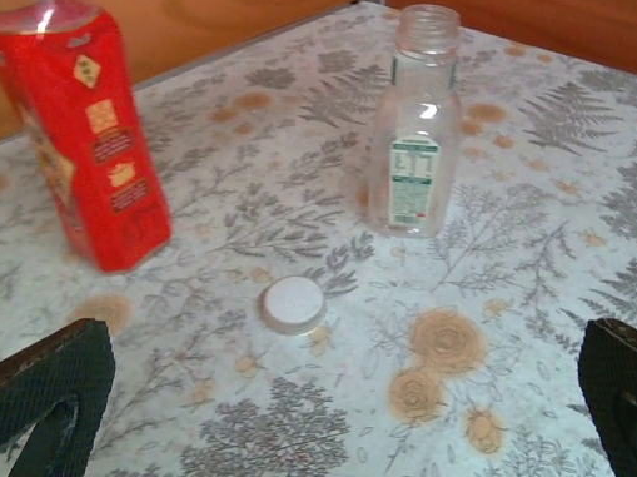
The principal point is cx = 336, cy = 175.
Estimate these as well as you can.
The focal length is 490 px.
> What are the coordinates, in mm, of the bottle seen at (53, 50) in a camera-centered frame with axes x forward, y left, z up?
[247, 144, 64]
